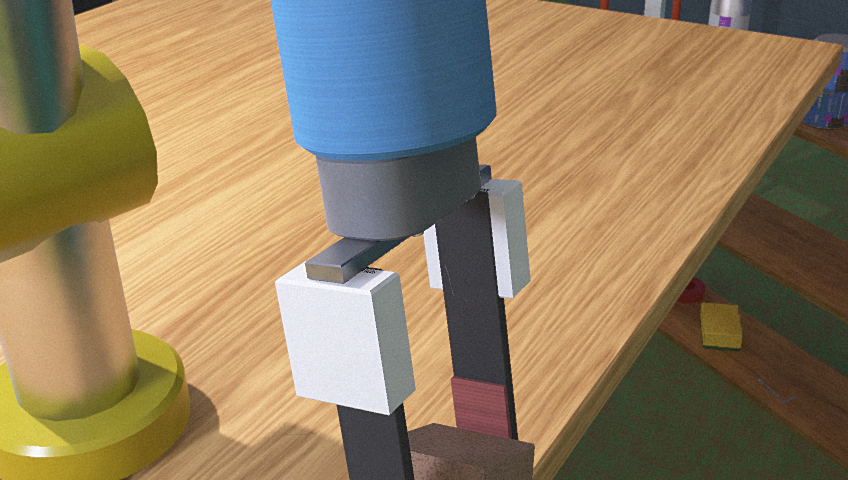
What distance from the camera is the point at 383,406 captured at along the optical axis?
0.985 ft

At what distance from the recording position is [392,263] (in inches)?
31.44

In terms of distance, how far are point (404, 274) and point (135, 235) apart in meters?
0.240

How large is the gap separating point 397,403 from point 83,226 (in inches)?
11.86

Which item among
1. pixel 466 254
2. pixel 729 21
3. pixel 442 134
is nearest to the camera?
pixel 442 134

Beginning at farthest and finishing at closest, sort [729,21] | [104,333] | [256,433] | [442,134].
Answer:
[729,21] > [256,433] > [104,333] > [442,134]

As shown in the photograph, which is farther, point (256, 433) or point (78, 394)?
point (256, 433)

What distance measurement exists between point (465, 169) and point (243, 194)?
2.001ft

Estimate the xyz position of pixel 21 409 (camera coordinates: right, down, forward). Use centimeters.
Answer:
(-24.0, 10.1, 59.5)

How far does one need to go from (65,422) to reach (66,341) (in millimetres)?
56

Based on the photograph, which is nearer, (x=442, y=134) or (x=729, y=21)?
(x=442, y=134)

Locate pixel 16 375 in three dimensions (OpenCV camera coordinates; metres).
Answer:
(-0.236, 0.079, 0.579)

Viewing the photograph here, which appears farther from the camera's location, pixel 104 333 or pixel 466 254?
pixel 104 333

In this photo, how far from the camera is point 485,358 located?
15.07 inches

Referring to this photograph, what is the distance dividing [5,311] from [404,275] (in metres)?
0.316

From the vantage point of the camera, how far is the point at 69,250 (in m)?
0.538

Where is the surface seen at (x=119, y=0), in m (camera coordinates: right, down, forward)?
(-0.443, -0.349, 1.456)

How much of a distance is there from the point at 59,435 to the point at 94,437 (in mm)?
21

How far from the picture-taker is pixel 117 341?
58.5 centimetres

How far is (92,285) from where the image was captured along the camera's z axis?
21.94 inches

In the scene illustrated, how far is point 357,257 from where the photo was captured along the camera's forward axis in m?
0.298

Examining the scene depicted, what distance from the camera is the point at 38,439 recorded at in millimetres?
572

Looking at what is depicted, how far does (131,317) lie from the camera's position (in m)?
0.740
